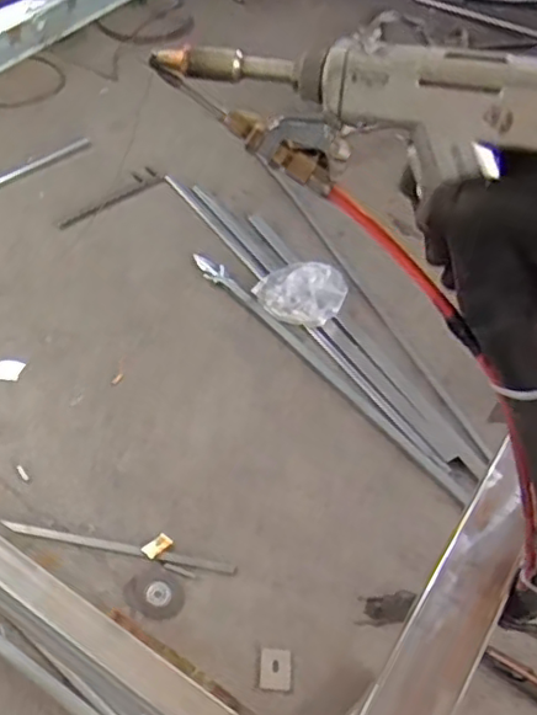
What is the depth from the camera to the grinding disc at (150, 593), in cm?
152.5
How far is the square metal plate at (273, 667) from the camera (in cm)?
144.0
